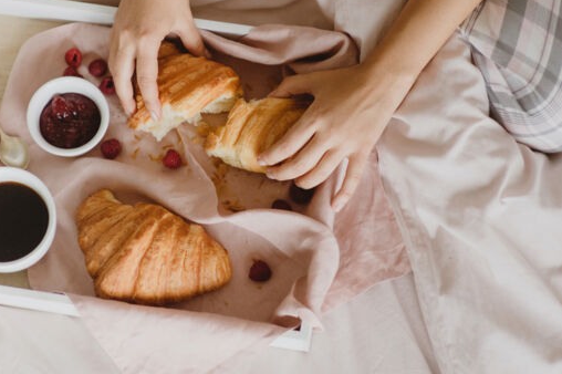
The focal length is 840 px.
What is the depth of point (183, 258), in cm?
77.2
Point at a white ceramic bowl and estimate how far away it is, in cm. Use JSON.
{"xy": [63, 89], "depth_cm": 81.0}
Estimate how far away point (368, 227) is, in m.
0.84
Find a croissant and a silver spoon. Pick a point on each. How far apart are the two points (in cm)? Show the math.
Croissant: pixel (147, 252), depth ≈ 76.8 cm
Silver spoon: pixel (7, 142), depth ≈ 79.7 cm
Offset across the image ≈ 17.0 cm
Depth offset = 79.7 − 76.8 = 2.9 cm
Distance = √(offset across the image² + depth offset²) = √(17.0² + 2.9²) = 17.2 cm
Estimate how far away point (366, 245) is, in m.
0.83
